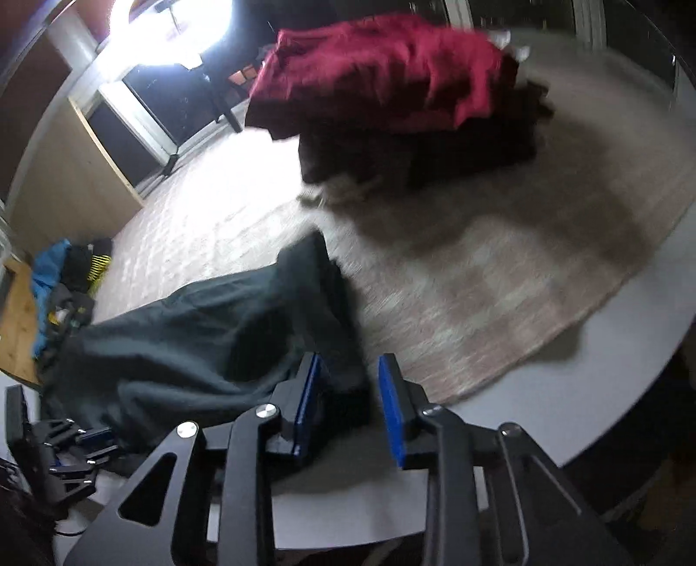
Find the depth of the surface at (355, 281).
It's 7.1 in away.

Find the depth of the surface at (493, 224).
It's 6.4 in away.

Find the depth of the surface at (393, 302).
It's 6.4 in away.

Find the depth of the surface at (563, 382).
It's 4.0 in away.

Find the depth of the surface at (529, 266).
It's 5.5 in away.

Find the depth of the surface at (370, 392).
It's 5.6 in away.

